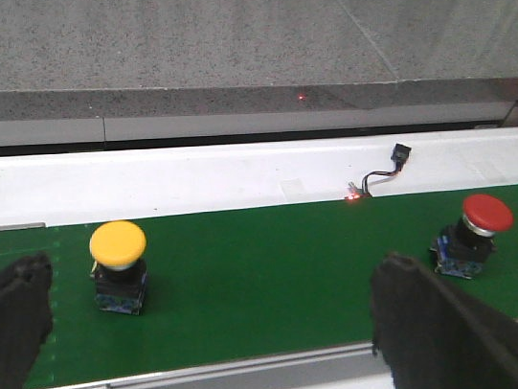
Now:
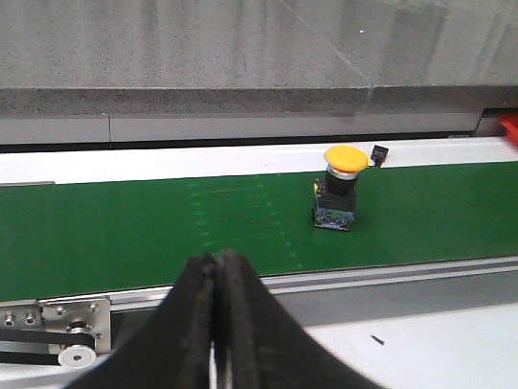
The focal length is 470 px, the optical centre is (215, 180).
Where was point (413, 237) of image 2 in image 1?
hidden
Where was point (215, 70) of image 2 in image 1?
[223, 59]
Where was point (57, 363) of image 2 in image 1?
out of view
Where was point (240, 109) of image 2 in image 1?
[251, 107]
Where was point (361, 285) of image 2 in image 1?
hidden
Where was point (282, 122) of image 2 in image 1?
[296, 117]
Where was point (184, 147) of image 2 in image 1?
[187, 144]
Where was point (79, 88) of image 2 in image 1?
[69, 90]
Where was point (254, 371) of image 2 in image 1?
on the gripper
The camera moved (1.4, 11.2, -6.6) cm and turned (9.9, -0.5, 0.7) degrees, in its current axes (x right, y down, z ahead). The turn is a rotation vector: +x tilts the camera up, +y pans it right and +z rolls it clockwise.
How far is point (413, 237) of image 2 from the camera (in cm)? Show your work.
Same point in image 1: hidden, so can't triangulate
Estimated depth ≈ 45.6 cm
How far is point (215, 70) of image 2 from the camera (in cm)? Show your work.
Same point in image 1: (223, 59)
Lens distortion: small
Corrected for the turn = (223, 59) rotated by (-9.9, 0.5, -0.7) degrees = (226, 143)
Disparity in y = 143 - 70 = 73 px
Pixels from centre = 143 - 180 = -37 px
Depth = (focal length * move down - pixels from centre * move ahead) / disparity = (470 * 11.2 - (-37) * (-6.6)) / 73 = (5264 - 244.2) / 73 = 5019.8 / 73 = 68.8 cm
